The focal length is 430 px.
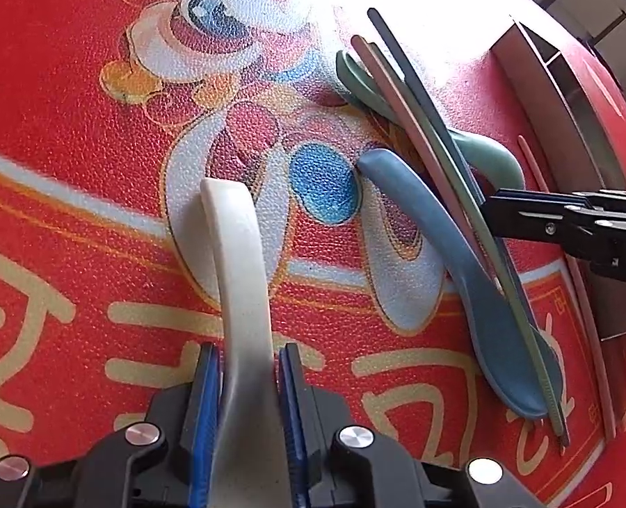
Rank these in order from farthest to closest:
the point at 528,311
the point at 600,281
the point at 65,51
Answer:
the point at 600,281 → the point at 528,311 → the point at 65,51

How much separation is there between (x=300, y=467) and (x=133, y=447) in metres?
0.03

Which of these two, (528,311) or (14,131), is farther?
(528,311)

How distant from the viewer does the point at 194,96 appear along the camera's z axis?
163 mm

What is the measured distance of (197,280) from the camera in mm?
136

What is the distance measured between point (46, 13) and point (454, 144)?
0.675 ft

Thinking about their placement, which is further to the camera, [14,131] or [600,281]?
[600,281]

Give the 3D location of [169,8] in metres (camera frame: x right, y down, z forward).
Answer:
(-0.066, -0.121, 0.177)

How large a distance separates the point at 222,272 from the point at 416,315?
0.296 ft

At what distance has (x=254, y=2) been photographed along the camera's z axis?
0.21 meters

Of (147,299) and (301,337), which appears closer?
(147,299)

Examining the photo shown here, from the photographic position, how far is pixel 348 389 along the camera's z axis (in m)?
0.15

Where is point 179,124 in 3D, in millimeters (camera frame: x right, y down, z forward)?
(-50, -51, 155)

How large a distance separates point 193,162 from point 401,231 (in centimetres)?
9.4

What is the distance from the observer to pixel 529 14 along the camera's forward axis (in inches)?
19.81

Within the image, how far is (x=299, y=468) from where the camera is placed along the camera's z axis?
0.08 metres

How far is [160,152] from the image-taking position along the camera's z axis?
0.480 feet

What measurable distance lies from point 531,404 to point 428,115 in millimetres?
152

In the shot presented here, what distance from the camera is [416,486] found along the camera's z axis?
2.68 inches

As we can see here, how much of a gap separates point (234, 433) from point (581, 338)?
24.0 centimetres

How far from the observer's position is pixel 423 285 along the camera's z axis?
18.3cm

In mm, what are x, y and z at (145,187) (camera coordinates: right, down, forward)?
(-58, -23, 139)

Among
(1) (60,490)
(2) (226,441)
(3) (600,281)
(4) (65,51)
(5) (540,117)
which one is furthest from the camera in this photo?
(5) (540,117)
